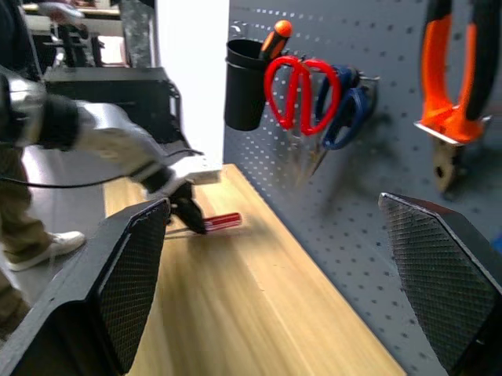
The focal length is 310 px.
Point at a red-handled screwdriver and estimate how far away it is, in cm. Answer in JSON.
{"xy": [276, 41], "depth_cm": 38.9}
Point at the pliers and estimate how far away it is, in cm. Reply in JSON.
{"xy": [456, 125], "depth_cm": 22.7}
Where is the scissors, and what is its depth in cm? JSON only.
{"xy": [302, 66], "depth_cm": 31.5}
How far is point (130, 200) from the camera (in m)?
0.60
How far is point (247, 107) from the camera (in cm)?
46.5
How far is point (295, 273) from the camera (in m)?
0.46
